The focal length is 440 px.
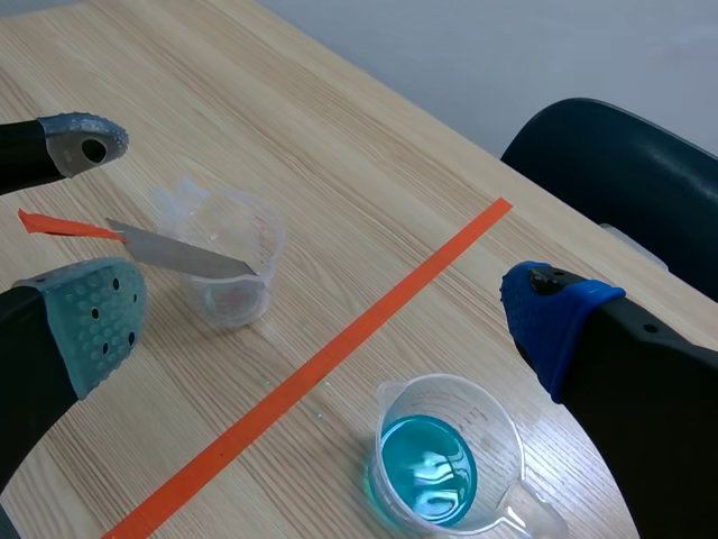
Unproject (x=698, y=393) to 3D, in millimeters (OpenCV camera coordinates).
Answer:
(48, 18, 63)

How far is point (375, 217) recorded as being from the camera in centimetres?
49.1

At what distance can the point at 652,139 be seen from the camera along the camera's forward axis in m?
0.554

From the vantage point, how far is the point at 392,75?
3.235 feet

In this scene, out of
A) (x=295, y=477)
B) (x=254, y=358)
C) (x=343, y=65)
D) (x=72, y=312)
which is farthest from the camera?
(x=343, y=65)

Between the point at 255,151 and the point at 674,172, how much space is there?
521 millimetres

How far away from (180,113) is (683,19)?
3.485 ft

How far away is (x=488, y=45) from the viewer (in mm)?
938

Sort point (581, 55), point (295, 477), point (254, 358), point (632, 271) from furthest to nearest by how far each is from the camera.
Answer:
point (581, 55), point (632, 271), point (254, 358), point (295, 477)

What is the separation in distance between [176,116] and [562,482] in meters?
0.569

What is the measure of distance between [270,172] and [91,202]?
0.188m

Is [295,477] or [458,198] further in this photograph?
[458,198]

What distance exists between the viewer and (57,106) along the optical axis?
20.52 inches

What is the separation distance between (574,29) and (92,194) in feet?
3.176

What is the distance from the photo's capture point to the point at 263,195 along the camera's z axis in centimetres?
48.5

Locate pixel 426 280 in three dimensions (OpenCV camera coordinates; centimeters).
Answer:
(6.2, 1.3, 44.7)

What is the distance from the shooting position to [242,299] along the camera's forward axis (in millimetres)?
343

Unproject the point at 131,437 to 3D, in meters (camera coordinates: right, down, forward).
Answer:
(-0.172, 0.125, 0.319)

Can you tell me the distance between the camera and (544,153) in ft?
1.998

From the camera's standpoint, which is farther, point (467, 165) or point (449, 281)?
point (467, 165)

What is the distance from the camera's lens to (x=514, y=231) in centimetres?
51.0

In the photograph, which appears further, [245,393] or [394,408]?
[245,393]

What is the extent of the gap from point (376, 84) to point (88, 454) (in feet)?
1.890
